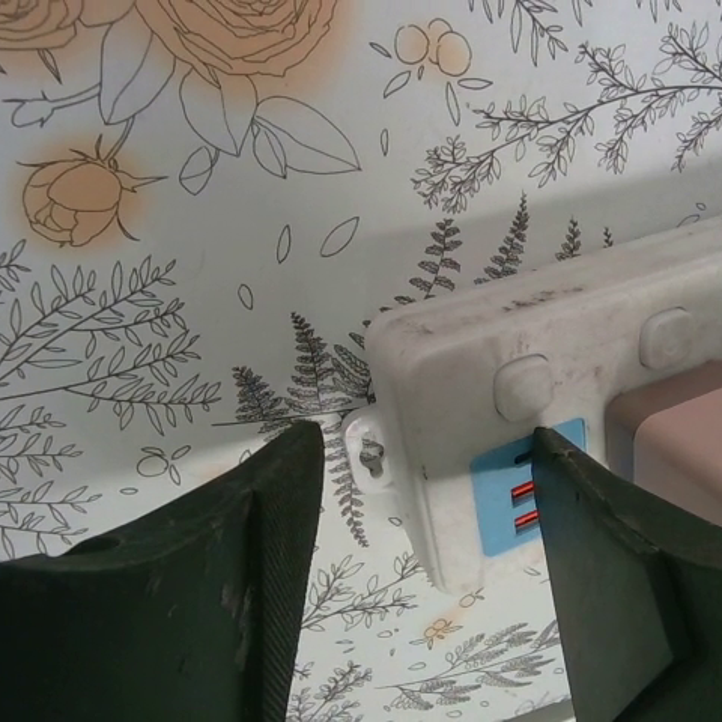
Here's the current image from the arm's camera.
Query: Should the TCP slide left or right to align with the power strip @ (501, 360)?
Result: right
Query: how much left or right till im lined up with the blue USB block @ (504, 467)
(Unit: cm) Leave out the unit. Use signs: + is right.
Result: +2.0
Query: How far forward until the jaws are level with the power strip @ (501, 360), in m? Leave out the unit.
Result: 0.007
